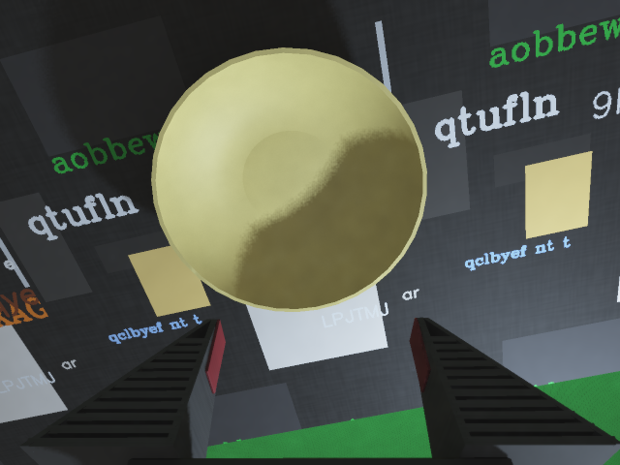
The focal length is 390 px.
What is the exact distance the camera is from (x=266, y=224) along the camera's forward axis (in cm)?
33.4

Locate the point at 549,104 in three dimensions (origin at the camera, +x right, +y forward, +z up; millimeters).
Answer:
(186, 303, 99)

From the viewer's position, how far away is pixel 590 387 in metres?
1.593

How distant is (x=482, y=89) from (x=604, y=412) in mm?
1954

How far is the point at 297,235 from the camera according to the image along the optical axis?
0.339 metres

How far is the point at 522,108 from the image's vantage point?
0.304m

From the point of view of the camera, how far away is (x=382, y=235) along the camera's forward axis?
31.6 centimetres

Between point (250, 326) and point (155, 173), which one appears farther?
point (250, 326)

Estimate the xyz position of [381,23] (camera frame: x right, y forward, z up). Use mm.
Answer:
(51, 279, 149)

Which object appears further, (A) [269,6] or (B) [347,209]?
(B) [347,209]

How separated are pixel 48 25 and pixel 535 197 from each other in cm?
39.7

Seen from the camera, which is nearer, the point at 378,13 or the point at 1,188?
the point at 378,13

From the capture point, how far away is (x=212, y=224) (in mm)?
319

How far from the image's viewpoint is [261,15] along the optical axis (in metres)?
0.275

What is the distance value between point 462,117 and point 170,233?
241 mm

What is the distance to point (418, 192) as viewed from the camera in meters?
0.283

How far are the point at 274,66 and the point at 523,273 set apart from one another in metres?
0.287
